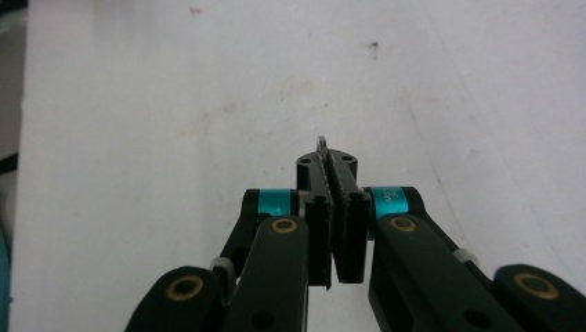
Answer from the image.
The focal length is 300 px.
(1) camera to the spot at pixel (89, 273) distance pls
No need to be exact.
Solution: 18 centimetres
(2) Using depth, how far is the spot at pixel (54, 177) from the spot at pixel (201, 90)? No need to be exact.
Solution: 12 centimetres
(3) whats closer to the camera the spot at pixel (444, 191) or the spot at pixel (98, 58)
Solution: the spot at pixel (444, 191)
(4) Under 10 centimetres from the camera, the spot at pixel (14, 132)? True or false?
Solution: false
